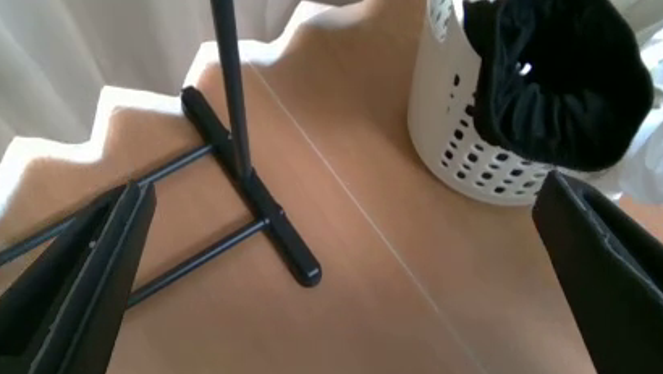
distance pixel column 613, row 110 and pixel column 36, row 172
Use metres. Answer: 0.842 meters
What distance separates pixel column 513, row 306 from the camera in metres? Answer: 0.837 meters
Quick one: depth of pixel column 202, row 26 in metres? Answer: 0.932 meters
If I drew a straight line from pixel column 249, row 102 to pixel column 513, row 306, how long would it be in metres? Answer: 0.564 meters
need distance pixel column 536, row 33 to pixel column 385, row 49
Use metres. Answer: 0.439 meters
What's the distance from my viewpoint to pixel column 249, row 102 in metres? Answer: 0.960 meters
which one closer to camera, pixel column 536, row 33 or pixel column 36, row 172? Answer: pixel column 536, row 33
